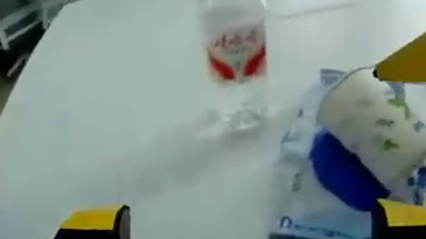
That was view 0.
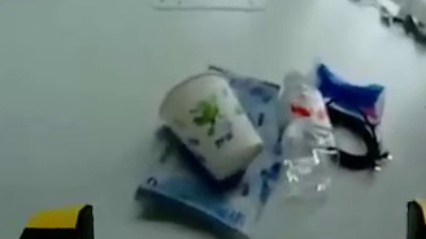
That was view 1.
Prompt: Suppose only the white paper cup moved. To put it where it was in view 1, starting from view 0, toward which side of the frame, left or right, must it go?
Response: Left

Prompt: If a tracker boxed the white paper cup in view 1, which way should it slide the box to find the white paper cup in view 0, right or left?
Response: Right

